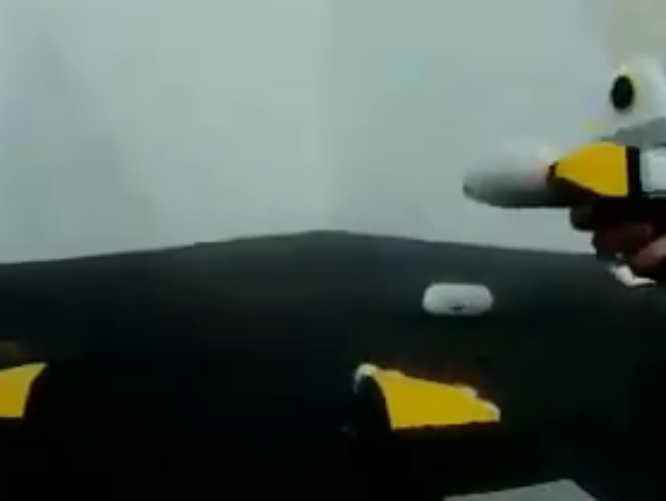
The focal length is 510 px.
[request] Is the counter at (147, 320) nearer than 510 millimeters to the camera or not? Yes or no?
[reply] Yes
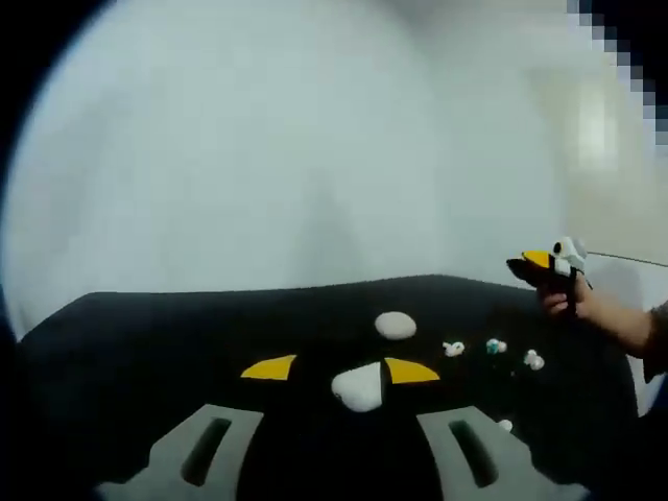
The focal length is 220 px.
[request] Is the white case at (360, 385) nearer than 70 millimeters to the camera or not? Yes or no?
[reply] No
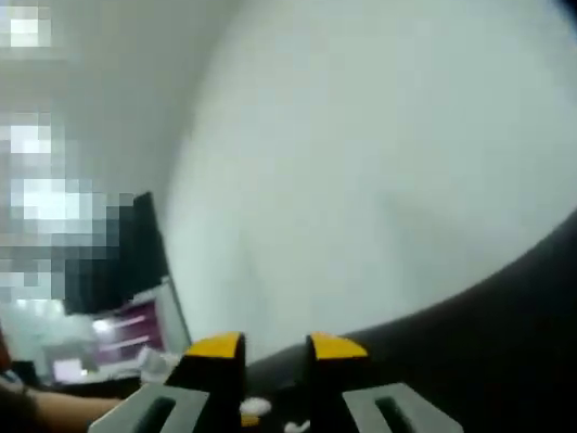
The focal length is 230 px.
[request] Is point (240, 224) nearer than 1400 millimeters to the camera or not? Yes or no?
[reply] Yes
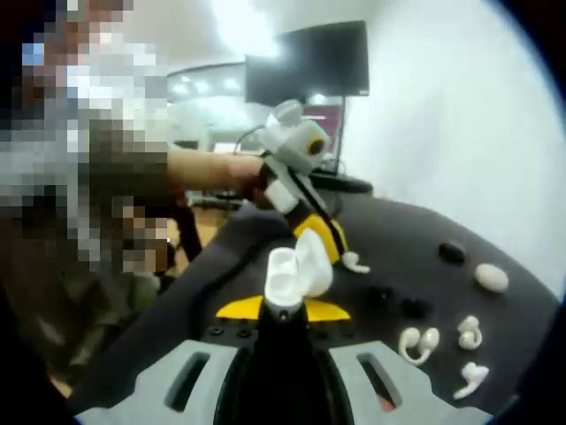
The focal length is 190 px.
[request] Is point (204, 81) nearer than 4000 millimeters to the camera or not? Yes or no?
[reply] Yes
